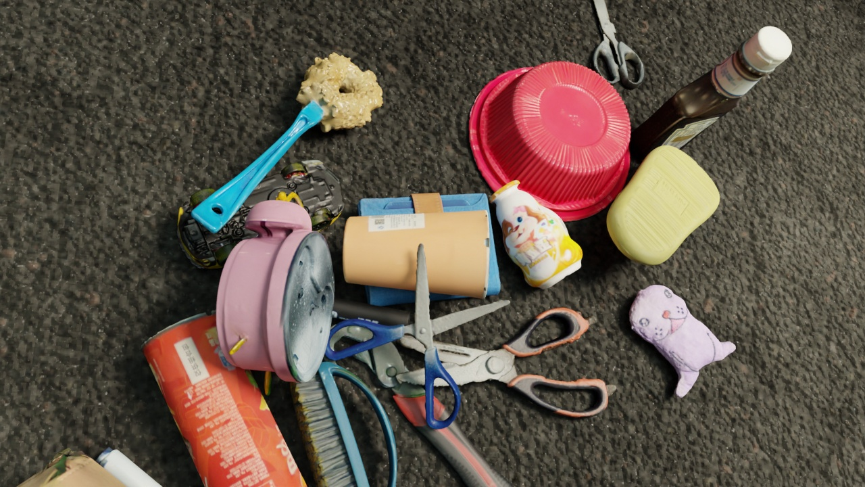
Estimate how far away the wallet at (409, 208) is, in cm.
60.4
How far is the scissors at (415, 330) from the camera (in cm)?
52.6
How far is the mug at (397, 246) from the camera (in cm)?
54.3
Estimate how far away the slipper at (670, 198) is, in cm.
65.1
